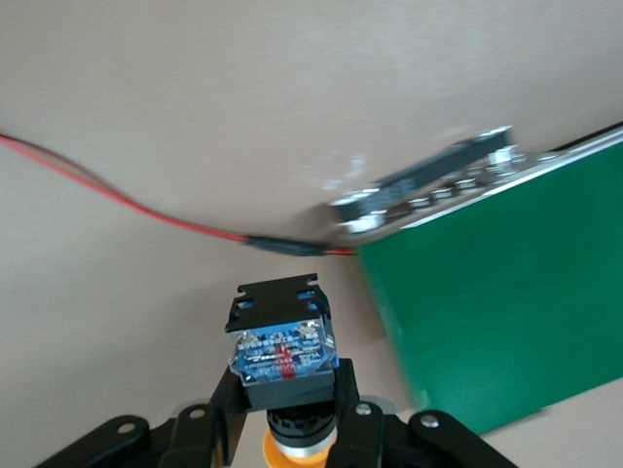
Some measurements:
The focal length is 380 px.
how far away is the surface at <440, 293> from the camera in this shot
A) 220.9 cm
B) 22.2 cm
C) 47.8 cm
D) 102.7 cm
B

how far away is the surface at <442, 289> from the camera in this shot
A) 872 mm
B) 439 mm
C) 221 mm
C

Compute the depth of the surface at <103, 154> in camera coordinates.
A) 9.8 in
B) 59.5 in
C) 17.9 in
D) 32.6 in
A

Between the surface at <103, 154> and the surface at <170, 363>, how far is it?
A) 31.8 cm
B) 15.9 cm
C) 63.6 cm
B

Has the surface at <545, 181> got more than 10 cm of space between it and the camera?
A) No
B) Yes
B

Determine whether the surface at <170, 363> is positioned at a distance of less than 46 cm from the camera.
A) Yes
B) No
A

